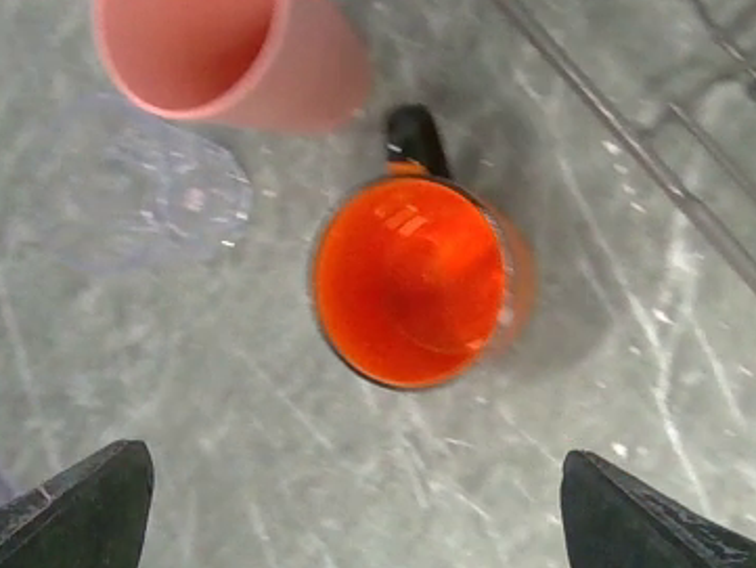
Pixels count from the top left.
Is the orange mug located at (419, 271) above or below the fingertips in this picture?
above
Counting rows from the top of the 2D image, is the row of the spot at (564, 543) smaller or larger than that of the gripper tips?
larger
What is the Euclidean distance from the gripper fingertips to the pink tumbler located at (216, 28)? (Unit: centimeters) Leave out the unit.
30.3
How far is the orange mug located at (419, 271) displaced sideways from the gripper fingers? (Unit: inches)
right by 1.0
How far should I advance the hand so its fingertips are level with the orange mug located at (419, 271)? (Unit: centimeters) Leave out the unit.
22.2
